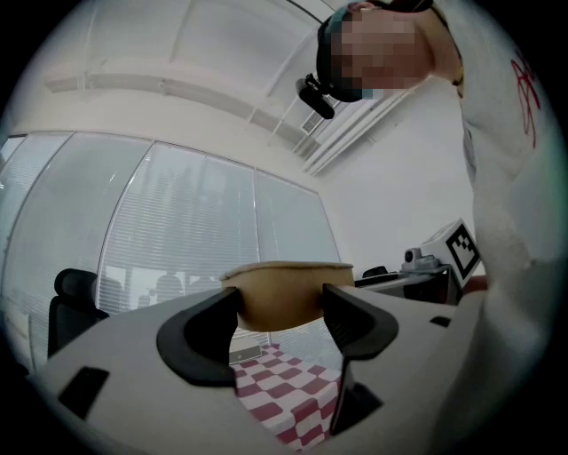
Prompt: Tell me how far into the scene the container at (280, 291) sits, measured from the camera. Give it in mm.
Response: approximately 84 millimeters

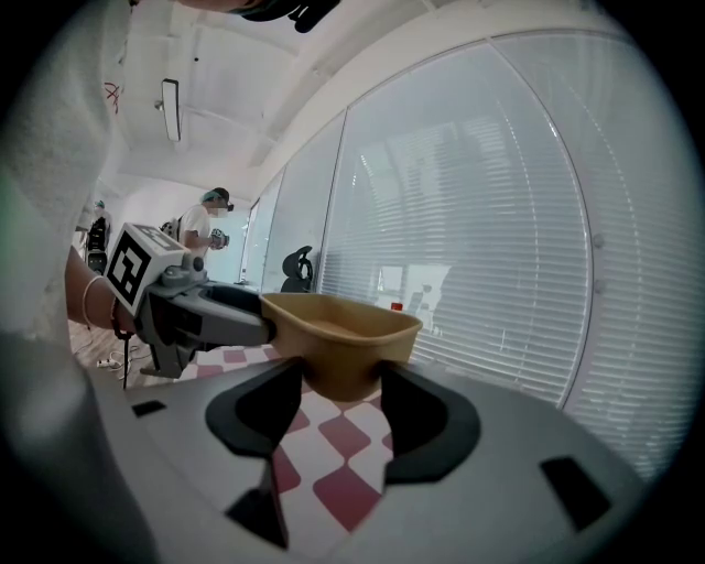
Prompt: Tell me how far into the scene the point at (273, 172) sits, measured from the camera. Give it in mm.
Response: approximately 2054 millimeters

